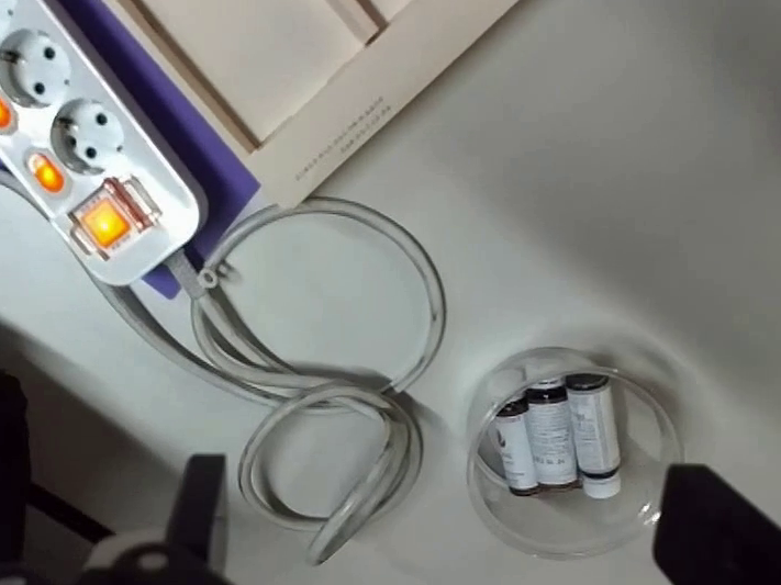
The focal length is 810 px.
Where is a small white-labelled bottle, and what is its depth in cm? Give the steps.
Position in the image: (548, 407)
Edge pixels: (544, 381), (557, 488)
Size in the image = √((557 - 544)² + (488 - 381)²) = 108 px
Real size ≈ 6.6 cm
Depth = focal length · real size / size in the image = 810 · 6.6 / 108 = 49.5 cm
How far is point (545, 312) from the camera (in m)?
0.492
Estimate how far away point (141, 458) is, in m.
0.536
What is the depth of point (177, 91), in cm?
45.0
